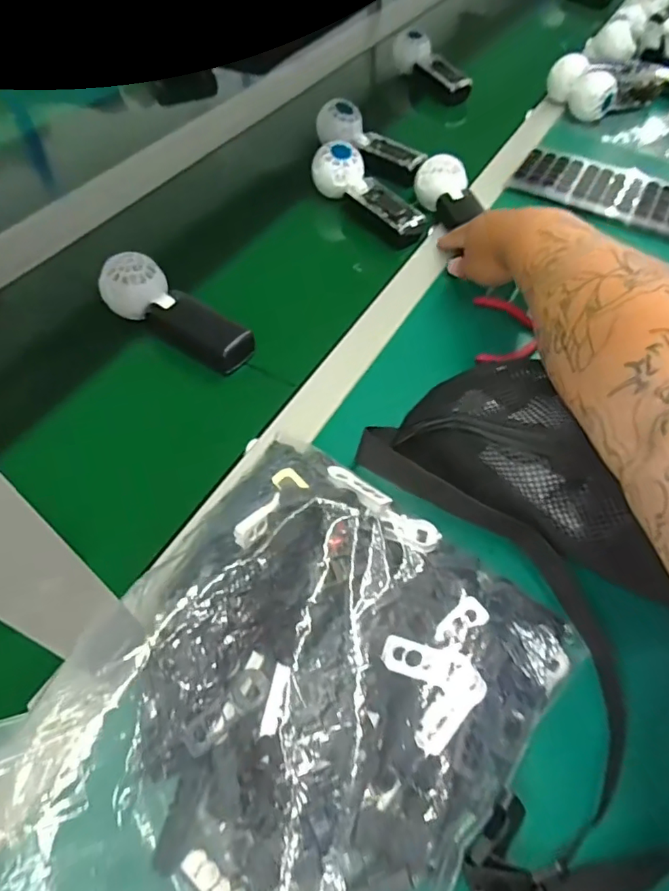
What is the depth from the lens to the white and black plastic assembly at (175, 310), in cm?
51.2
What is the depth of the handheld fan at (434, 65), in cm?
88.6
